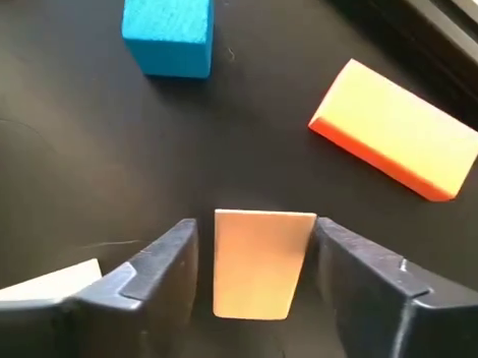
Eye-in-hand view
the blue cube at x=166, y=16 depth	4.2 in
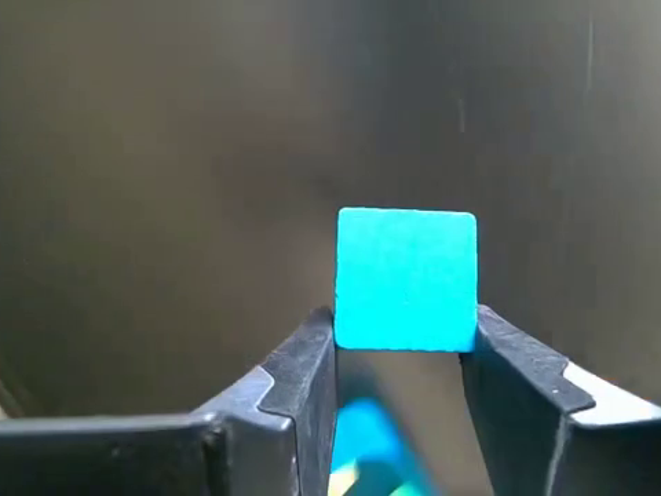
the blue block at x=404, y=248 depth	3.8 in
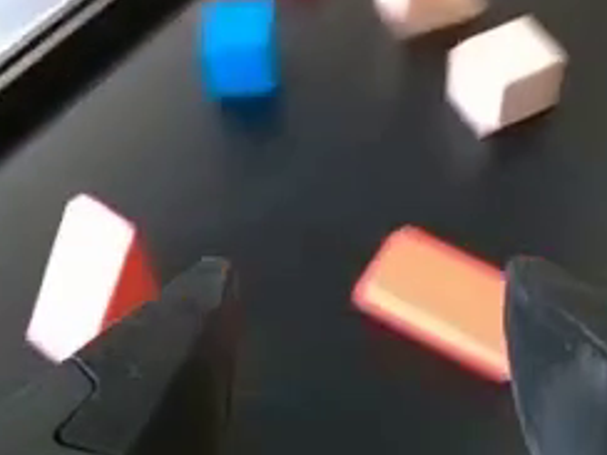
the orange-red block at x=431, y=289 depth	11.2 in
